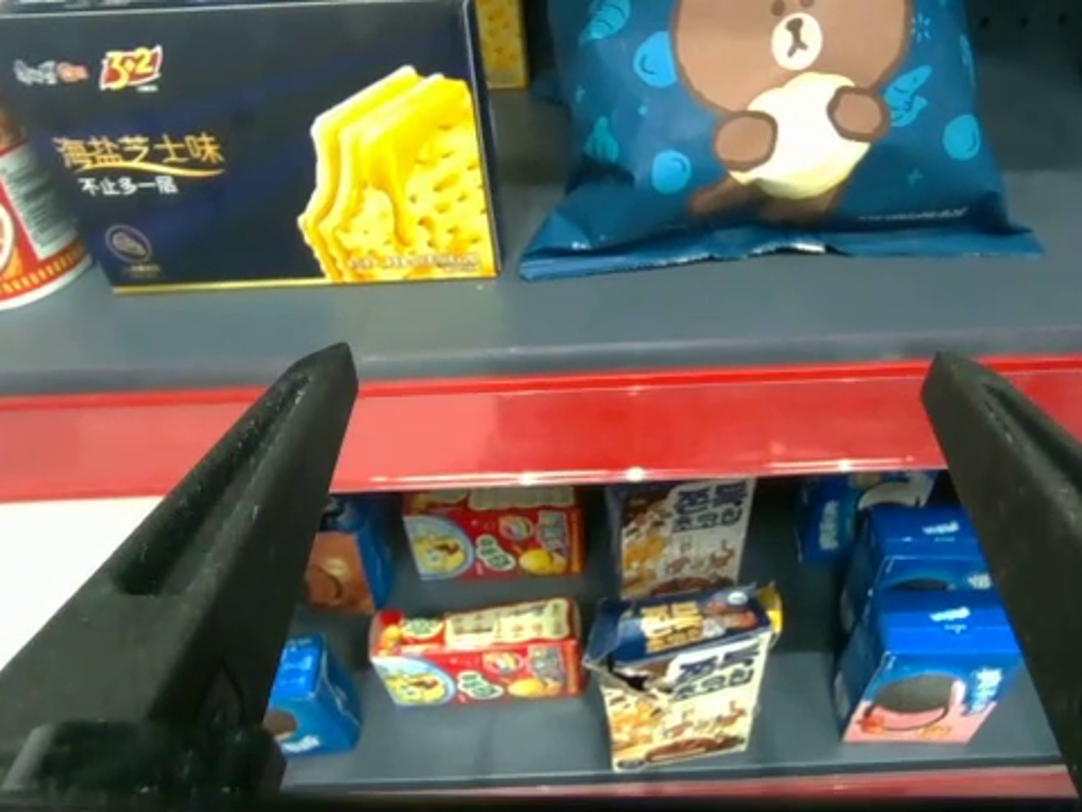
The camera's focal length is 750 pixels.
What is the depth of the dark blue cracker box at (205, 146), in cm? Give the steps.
Physical span ≈ 16.4 cm
Edges: (32, 146), (488, 146)
Span in pixels = 488 - 32 = 456 px
Depth = focal length * physical span / span in pixels = 750 * 16.4 / 456 = 27.0 cm
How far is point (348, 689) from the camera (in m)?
0.579
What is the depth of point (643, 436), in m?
0.267
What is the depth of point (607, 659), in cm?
46.4
